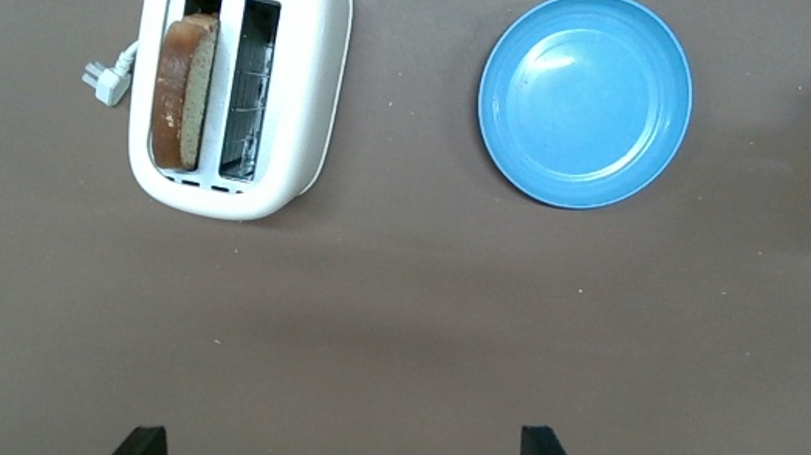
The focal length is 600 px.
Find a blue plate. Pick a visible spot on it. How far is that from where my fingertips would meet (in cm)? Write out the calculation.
Where the fingertips would meet: pixel (346, 439), depth ≈ 16.4 cm
Blue plate: pixel (587, 81), depth ≈ 56.4 cm
Ahead = object depth − fingertip depth = 56.4 − 16.4 = 40.0 cm
Right of the fingertips ≈ 20.2 cm
Down from the fingertips ≈ -18.6 cm
Total distance = √(ahead² + right² + down²) = √(40.0² + 20.2² + (-18.6)²) = 48.5 cm
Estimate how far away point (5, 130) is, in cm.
59.1
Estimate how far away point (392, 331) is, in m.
0.622
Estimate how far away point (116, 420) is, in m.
0.646
